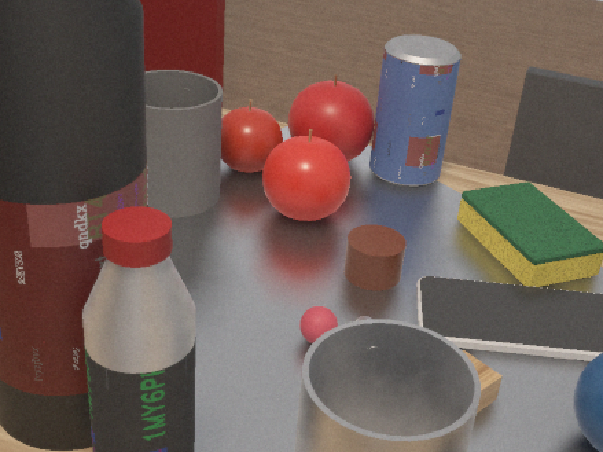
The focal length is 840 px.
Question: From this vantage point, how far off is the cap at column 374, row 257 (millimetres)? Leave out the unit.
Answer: 598

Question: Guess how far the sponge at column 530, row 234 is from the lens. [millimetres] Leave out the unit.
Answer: 642

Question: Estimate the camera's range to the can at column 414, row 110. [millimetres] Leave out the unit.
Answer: 709

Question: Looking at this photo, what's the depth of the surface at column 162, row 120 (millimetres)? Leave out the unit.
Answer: 635

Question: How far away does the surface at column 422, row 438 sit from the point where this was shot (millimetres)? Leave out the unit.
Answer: 353

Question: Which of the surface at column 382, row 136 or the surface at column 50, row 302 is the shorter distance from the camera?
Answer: surface at column 50, row 302

